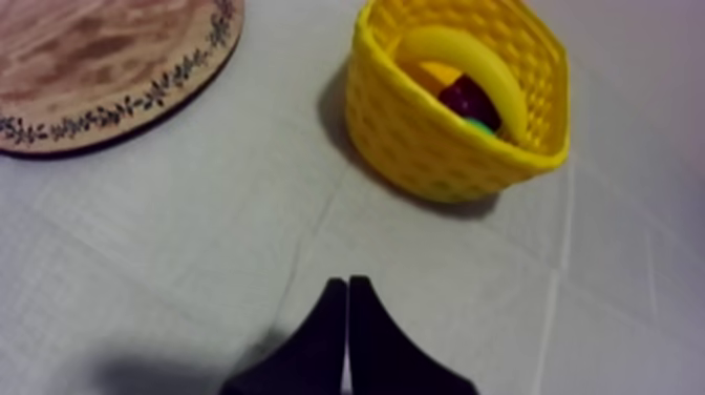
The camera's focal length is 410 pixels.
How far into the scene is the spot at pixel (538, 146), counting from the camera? 30.8 centimeters
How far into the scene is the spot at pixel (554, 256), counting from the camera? 35.4 centimeters
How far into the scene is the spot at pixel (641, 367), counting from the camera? 33.8 centimeters
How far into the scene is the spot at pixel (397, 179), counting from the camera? 30.0 centimeters
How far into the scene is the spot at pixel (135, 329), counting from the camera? 20.7 centimeters
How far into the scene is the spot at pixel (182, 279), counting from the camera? 23.2 centimeters
